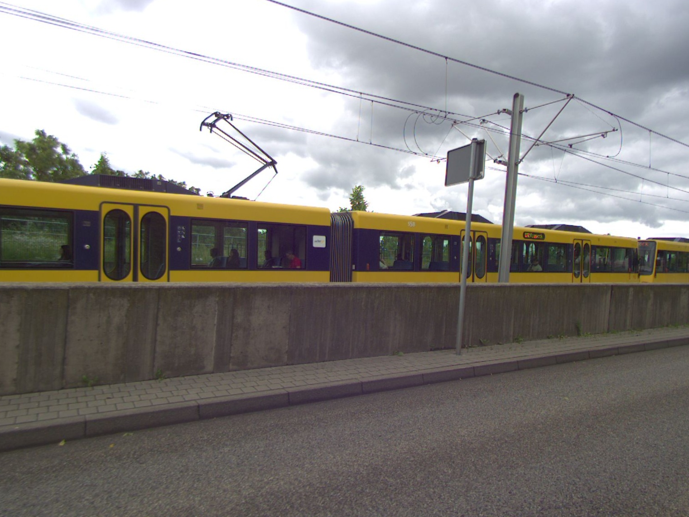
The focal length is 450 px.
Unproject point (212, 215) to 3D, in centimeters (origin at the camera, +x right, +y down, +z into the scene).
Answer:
(-318, -99, 1054)

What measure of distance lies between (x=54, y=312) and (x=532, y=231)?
57.5 ft

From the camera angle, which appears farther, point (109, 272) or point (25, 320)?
point (109, 272)

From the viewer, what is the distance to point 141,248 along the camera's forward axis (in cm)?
962

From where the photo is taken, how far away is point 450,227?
1539 cm

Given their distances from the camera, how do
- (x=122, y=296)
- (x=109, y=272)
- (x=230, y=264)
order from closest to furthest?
(x=122, y=296)
(x=109, y=272)
(x=230, y=264)

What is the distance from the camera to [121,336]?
15.6 feet

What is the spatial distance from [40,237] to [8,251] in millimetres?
608

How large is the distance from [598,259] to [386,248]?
12.9 m

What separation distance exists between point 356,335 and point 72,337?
12.1 ft

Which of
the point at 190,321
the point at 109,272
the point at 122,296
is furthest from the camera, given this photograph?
the point at 109,272

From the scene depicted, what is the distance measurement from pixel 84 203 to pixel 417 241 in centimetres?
1212

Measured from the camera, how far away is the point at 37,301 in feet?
14.1

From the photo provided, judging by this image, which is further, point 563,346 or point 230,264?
point 230,264

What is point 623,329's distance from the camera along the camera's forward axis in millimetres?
10390

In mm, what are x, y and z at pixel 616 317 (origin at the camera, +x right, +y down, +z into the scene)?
(6239, 1323, 10686)

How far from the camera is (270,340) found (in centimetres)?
575

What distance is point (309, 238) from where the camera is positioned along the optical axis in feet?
46.9

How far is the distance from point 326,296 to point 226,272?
5.28 m

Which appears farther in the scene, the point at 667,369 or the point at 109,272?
the point at 109,272

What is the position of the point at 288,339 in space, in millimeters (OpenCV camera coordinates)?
(-749, 1029, 5865)

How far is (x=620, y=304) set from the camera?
425 inches

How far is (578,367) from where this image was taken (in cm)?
719
